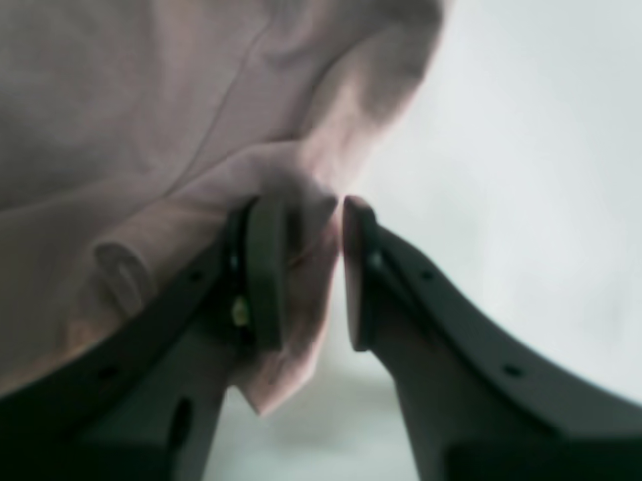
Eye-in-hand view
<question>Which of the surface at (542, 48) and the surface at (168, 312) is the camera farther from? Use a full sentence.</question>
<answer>Ranking the surface at (542, 48) and the surface at (168, 312) by depth, the farther comes out as the surface at (542, 48).</answer>
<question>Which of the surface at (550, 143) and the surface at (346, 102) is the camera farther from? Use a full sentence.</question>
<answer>Ranking the surface at (550, 143) and the surface at (346, 102) by depth, the farther comes out as the surface at (550, 143).</answer>
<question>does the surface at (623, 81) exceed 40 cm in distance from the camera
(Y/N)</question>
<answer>N</answer>
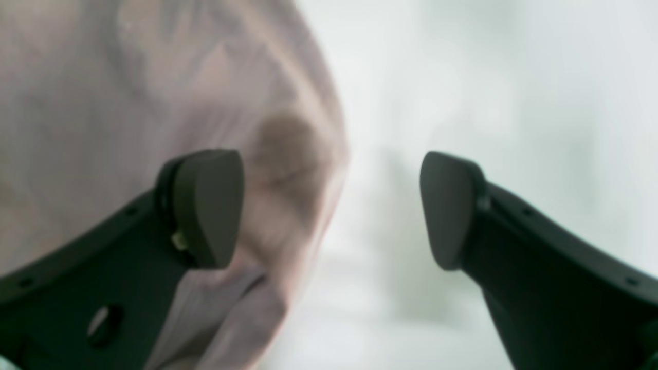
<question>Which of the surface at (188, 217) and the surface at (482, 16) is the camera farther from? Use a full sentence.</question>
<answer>Ranking the surface at (188, 217) and the surface at (482, 16) by depth, the farther comes out as the surface at (482, 16).</answer>
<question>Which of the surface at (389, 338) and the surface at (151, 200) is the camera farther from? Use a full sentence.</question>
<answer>Ranking the surface at (389, 338) and the surface at (151, 200) by depth, the farther comes out as the surface at (389, 338).</answer>
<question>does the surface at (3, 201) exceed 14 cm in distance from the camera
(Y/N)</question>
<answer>Y</answer>
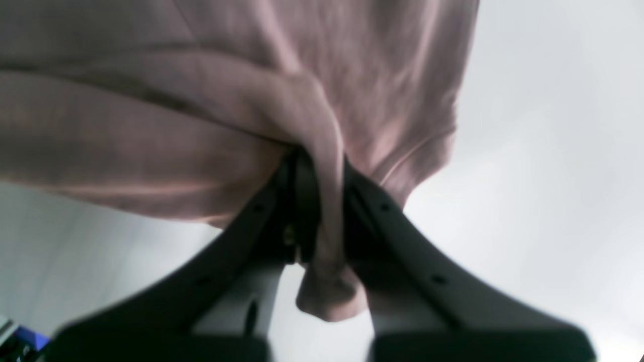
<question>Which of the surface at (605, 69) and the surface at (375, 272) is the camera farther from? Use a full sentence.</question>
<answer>Ranking the surface at (605, 69) and the surface at (375, 272) by depth, the farther comes out as the surface at (605, 69).</answer>
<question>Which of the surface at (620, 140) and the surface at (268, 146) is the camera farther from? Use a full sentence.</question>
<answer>Ranking the surface at (620, 140) and the surface at (268, 146) by depth, the farther comes out as the surface at (620, 140).</answer>
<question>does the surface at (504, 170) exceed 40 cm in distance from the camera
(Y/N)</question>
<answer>N</answer>
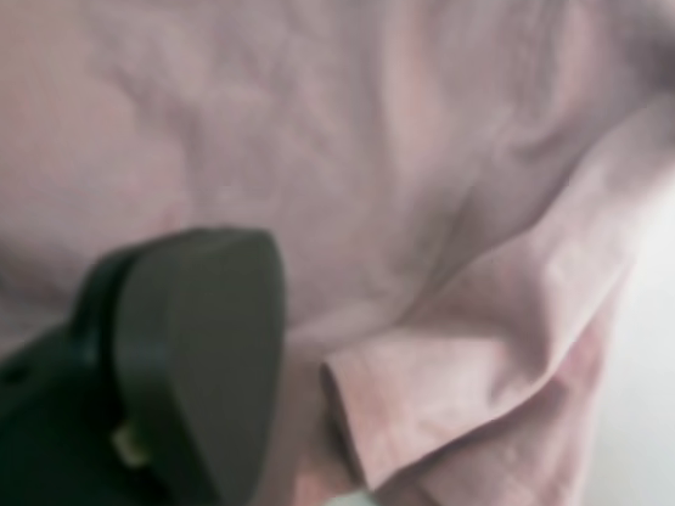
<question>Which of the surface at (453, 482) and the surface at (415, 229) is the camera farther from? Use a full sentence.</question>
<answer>Ranking the surface at (453, 482) and the surface at (415, 229) by depth, the farther comes out as the surface at (415, 229).</answer>
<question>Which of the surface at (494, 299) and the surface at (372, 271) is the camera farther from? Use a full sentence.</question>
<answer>Ranking the surface at (494, 299) and the surface at (372, 271) by depth, the farther comes out as the surface at (372, 271).</answer>
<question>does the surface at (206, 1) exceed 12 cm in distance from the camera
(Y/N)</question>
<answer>Y</answer>
